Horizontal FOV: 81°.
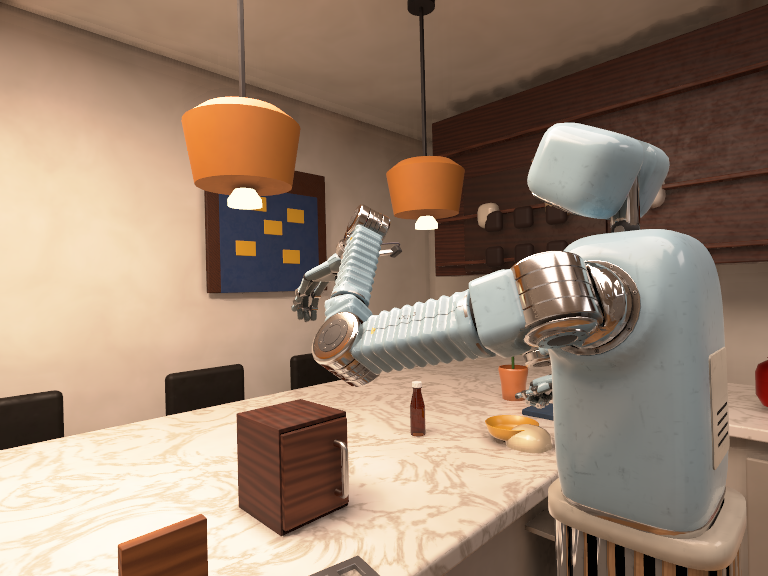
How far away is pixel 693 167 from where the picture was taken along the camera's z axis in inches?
83.09

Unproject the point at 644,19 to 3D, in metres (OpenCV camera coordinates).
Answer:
(1.286, -1.325, 2.215)

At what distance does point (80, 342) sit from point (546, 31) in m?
2.783

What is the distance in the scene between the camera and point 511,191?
9.031 ft

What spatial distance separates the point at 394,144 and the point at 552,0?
71.31 inches

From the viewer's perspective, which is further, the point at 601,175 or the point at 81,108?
the point at 81,108

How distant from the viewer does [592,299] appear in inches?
19.44

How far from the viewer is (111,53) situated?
7.440 ft

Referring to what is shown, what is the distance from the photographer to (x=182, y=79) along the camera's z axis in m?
2.514

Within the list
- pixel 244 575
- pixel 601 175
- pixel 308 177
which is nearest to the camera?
pixel 601 175

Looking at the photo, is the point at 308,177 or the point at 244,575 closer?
the point at 244,575

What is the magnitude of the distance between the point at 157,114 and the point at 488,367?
2.413m

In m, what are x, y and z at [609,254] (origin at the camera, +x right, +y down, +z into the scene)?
(0.285, -0.042, 0.566)

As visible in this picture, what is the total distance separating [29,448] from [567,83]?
2965 millimetres

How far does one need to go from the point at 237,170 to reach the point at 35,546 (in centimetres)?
94.4

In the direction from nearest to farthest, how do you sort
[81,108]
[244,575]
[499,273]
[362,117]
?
[499,273] < [244,575] < [81,108] < [362,117]

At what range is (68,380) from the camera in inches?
83.33

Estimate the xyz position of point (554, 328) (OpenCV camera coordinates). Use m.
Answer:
(0.186, 0.044, 0.490)

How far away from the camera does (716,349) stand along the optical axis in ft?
1.883

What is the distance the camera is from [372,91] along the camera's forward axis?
9.675 feet

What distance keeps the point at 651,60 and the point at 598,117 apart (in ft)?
1.087

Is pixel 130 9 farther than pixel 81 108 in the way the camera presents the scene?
No

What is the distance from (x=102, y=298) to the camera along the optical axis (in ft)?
7.286
